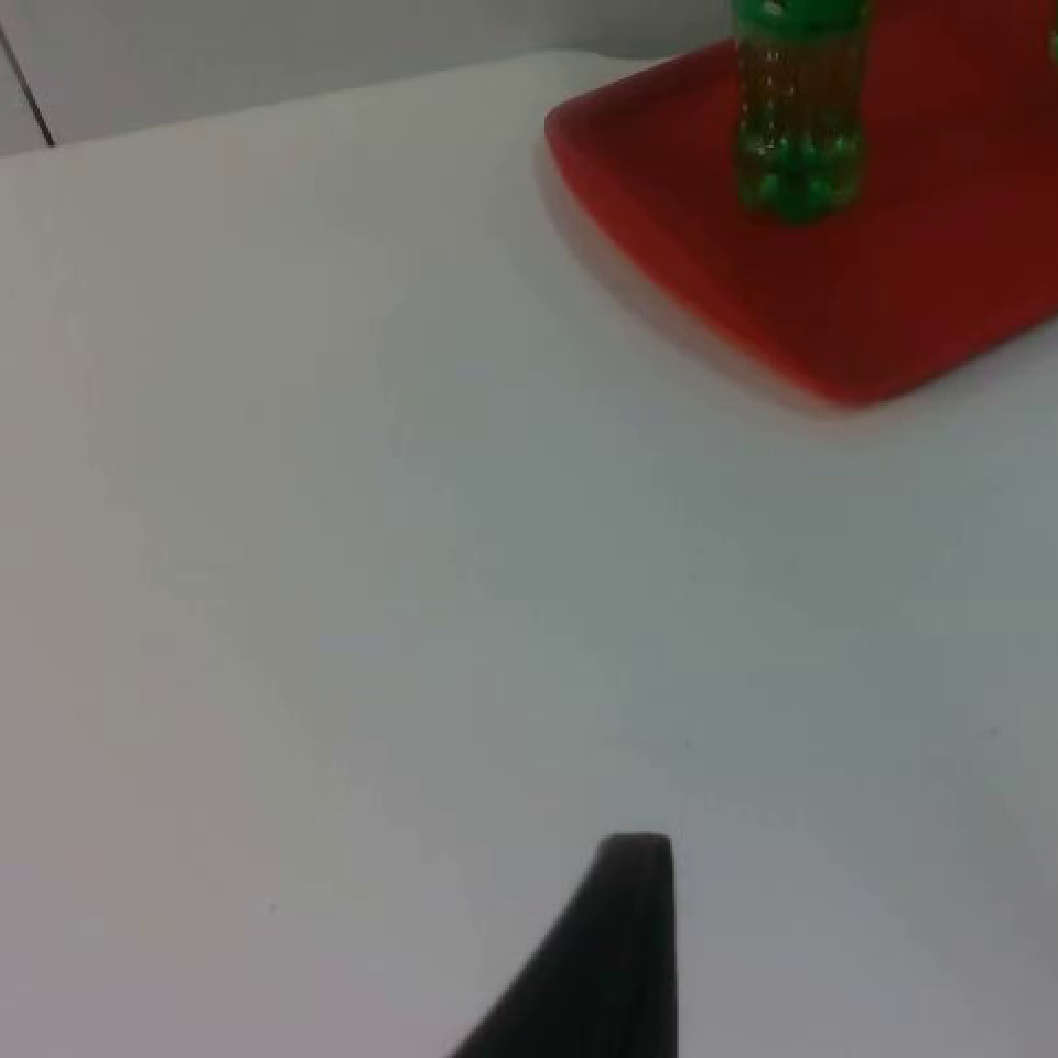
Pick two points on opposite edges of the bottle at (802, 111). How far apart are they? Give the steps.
Actual size ≈ 5.2 cm
Endpoints: (741, 111), (858, 111)
Apparent size = 858 − 741 = 117 px
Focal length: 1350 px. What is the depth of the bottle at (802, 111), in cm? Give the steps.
Depth = focal length × actual size / apparent size = 1350 × 5.2 / 117 = 60.0 cm
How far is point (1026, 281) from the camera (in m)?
0.61
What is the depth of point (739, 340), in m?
0.56
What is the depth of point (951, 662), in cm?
48.1
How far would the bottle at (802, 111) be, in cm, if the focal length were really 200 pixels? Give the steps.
Depth = focal length × actual size / apparent size = 200 × 5.2 / 117 = 8.9 cm
